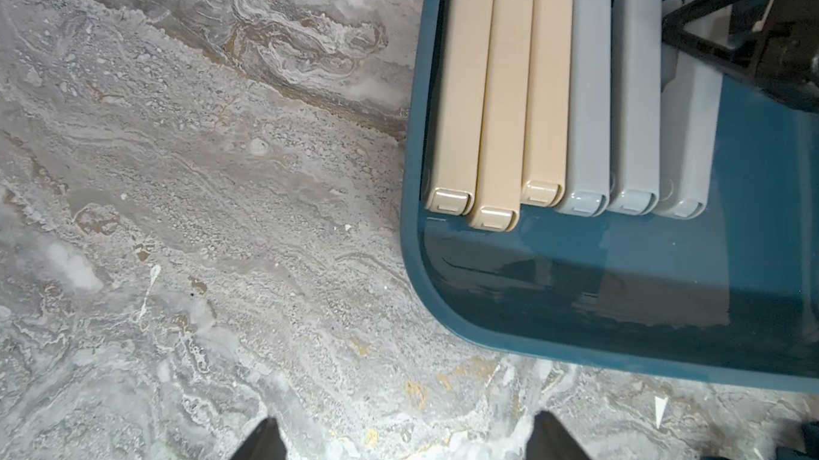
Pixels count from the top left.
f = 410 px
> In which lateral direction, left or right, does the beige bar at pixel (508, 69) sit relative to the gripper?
Right
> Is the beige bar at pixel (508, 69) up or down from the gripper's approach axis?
Up
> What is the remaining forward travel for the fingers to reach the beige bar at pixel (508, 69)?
18.3cm
